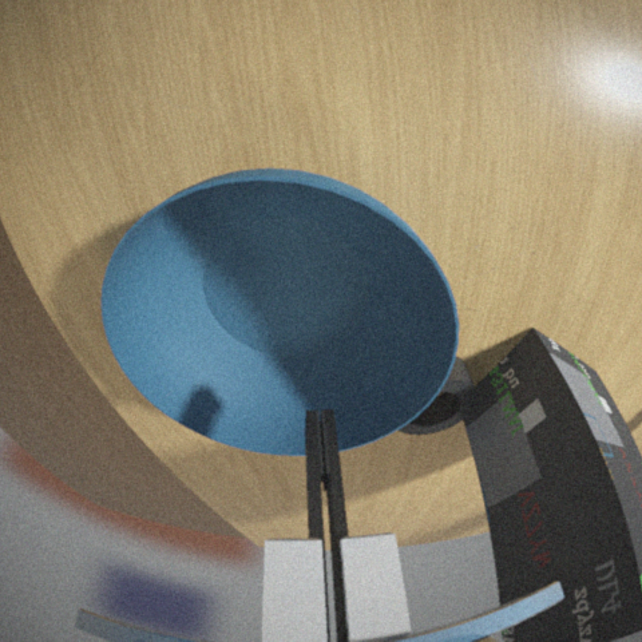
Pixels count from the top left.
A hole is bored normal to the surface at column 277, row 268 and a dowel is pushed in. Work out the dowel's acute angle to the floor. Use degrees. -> 90°
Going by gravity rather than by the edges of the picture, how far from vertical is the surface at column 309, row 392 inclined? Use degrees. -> 40°
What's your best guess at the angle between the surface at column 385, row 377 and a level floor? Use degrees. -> 61°
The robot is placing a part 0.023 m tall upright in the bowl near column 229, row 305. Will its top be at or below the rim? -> Yep
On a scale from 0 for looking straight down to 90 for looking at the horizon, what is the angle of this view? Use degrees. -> 38°
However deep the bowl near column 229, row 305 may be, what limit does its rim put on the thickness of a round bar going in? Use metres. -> 0.119 m
